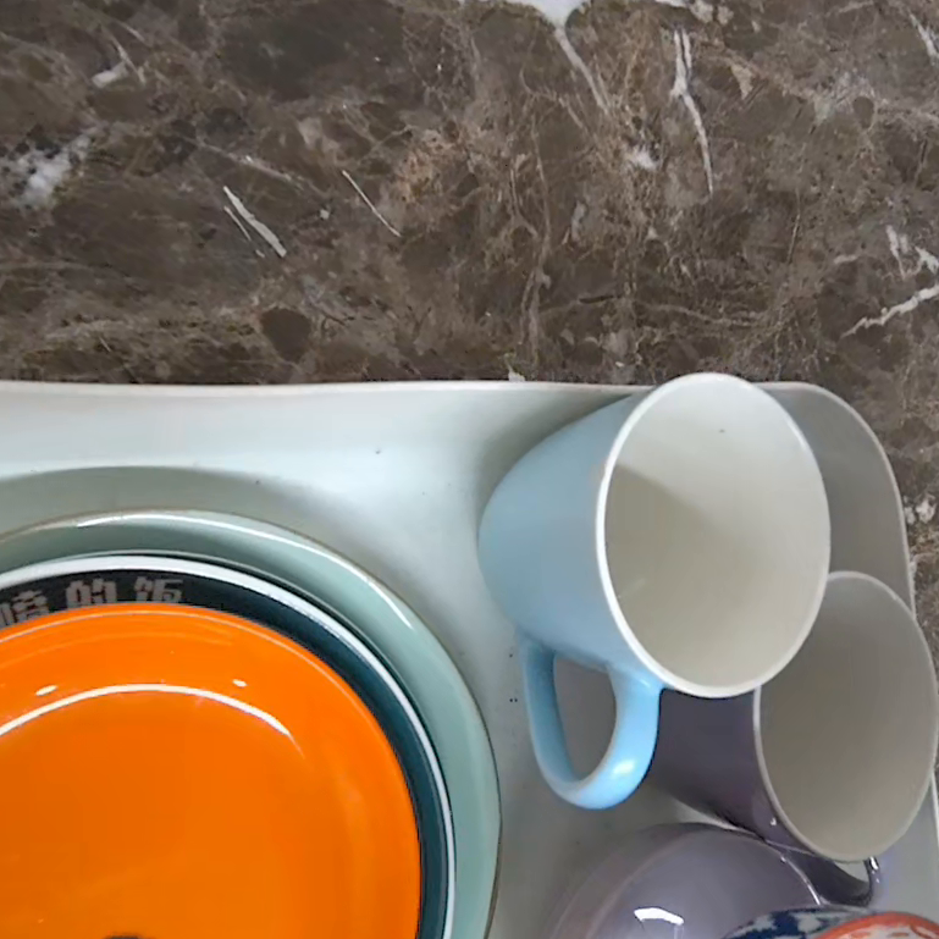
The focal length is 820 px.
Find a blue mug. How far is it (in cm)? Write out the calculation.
Pixel: (718, 492)
Opposite edges: (523, 670), (804, 437)
Apparent size = sqrt((804 - 523)**2 + (670 - 437)**2) = 365 px
Real size ~ 11.7 cm
Depth = focal length * real size / apparent size = 820 * 11.7 / 365 = 26.3 cm
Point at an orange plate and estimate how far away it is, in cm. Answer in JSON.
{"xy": [132, 767], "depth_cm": 20.7}
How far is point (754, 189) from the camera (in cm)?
39.1
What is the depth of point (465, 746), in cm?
26.9
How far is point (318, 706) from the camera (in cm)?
22.9
